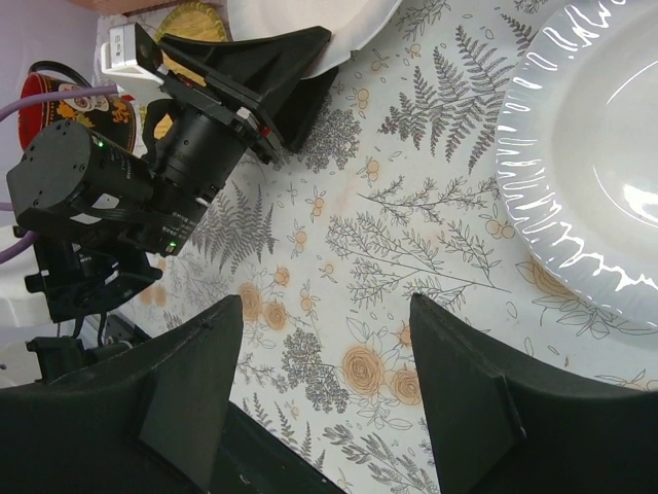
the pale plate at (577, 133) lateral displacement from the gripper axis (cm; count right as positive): 13.4
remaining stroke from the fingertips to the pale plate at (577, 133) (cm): 10.7
